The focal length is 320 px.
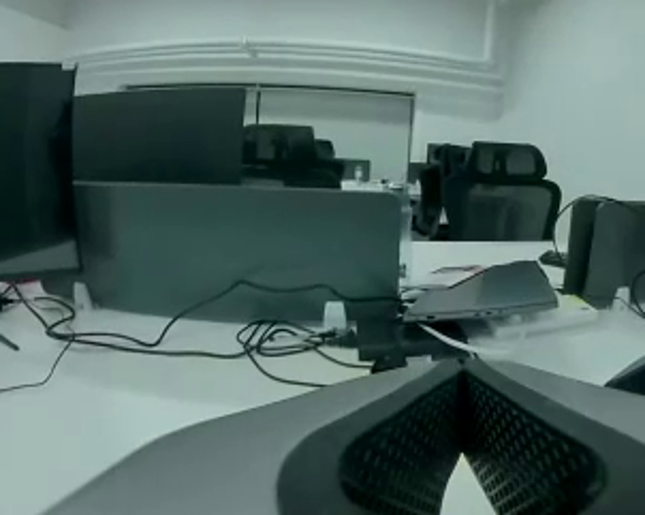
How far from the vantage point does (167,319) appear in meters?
0.675

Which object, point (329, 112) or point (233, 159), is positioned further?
point (329, 112)

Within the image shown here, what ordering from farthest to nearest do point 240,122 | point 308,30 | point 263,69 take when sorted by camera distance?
point 263,69 > point 308,30 > point 240,122

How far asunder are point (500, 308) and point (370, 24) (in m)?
3.497

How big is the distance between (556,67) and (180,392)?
2967 mm

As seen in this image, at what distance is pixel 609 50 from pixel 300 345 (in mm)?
2368

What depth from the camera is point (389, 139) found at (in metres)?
3.499

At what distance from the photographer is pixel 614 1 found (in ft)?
3.454

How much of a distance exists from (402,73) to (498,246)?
279.2 cm

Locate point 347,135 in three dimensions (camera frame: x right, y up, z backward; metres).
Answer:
(0.220, 1.367, -3.562)

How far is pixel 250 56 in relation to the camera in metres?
3.030

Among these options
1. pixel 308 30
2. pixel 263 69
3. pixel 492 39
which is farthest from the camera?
pixel 263 69

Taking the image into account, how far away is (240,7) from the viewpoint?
3054mm

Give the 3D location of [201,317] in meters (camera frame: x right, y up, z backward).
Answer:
(-0.235, -0.116, -0.667)

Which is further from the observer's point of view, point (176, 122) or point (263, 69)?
point (263, 69)

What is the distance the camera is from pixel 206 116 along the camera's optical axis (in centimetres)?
77.0

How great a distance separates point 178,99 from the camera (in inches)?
30.36

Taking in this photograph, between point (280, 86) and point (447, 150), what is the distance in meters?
2.093

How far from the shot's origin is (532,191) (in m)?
1.125

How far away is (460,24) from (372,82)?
118.5 centimetres

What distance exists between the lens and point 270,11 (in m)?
3.021

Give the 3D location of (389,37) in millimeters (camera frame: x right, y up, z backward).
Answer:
(549, 2301, -2898)

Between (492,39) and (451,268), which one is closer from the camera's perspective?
(451,268)
